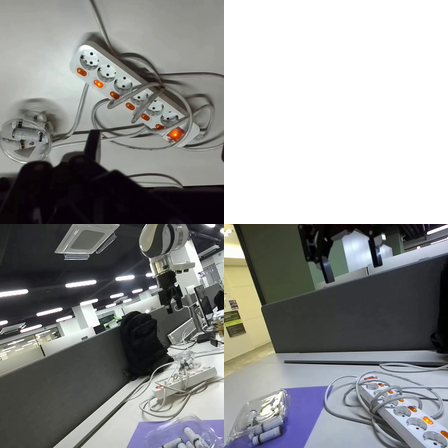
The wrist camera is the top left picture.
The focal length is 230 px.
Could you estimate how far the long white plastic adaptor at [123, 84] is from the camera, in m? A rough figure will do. Roughly 0.49 metres from the viewpoint.
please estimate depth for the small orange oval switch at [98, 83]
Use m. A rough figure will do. 0.48 metres.
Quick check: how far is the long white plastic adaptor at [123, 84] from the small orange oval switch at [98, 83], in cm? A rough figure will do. Approximately 6 centimetres.
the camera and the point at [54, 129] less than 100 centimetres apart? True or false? True.
